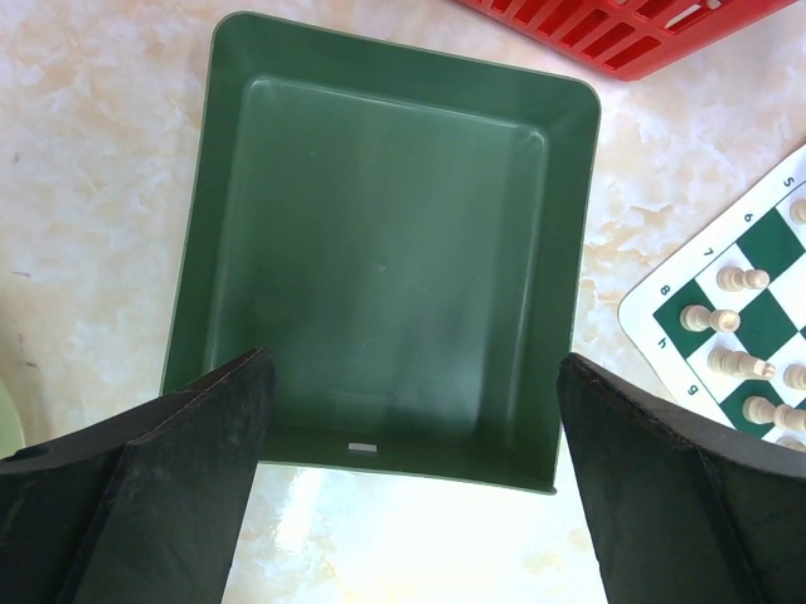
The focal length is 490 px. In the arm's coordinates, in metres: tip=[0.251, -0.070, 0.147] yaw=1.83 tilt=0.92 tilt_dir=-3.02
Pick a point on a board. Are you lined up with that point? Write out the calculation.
Board: pixel (757, 235)
Where the gripper would land if lowered straight down: (376, 344)
Error right in the picture ≈ 0.244 m
Error up in the picture ≈ 0.066 m
Picture right, in the arm's axes = (cos(yaw), sin(yaw)) = (cos(1.83), sin(1.83)) = (-0.256, 0.967)
Picture up, in the arm's axes = (-sin(yaw), cos(yaw)) = (-0.967, -0.256)
Move = error right × picture right + error up × picture up = 0.244 × (-0.256, 0.967) + 0.066 × (-0.967, -0.256) = (-0.126, 0.219) m
Target = tip + move = (0.251, -0.070) + (-0.126, 0.219) = (0.125, 0.149) m
Length of the move = √((-0.126)² + 0.219²) = 0.253 m
Lined up (within 0.02 m)? 0.253 ≥ 0.02, so no
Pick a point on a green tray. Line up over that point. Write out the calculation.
Green tray: pixel (387, 217)
Where the gripper would land if lowered straight down: (376, 344)
Error right in the picture ≈ 0.007 m
Error up in the picture ≈ 0.073 m
Picture right, in the arm's axes = (cos(yaw), sin(yaw)) = (cos(1.83), sin(1.83)) = (-0.256, 0.967)
Picture up, in the arm's axes = (-sin(yaw), cos(yaw)) = (-0.967, -0.256)
Move = error right × picture right + error up × picture up = 0.007 × (-0.256, 0.967) + 0.073 × (-0.967, -0.256) = (-0.072, -0.012) m
Target = tip + move = (0.251, -0.070) + (-0.072, -0.012) = (0.179, -0.082) m
Length of the move = √((-0.072)² + (-0.012)²) = 0.073 m
Lined up already (within 0.02 m)? 0.073 ≥ 0.02, so no
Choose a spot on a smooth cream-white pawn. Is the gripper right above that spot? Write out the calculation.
Smooth cream-white pawn: pixel (737, 364)
Where the gripper would land if lowered straight down: (376, 344)
Error right in the picture ≈ 0.220 m
Error up in the picture ≈ -0.015 m
Picture right, in the arm's axes = (cos(yaw), sin(yaw)) = (cos(1.83), sin(1.83)) = (-0.256, 0.967)
Picture up, in the arm's axes = (-sin(yaw), cos(yaw)) = (-0.967, -0.256)
Move = error right × picture right + error up × picture up = 0.220 × (-0.256, 0.967) + (-0.015) × (-0.967, -0.256) = (-0.042, 0.217) m
Target = tip + move = (0.251, -0.070) + (-0.042, 0.217) = (0.209, 0.147) m
Length of the move = √((-0.042)² + 0.217²) = 0.221 m
Lined up (within 0.02 m)? 0.221 ≥ 0.02, so no
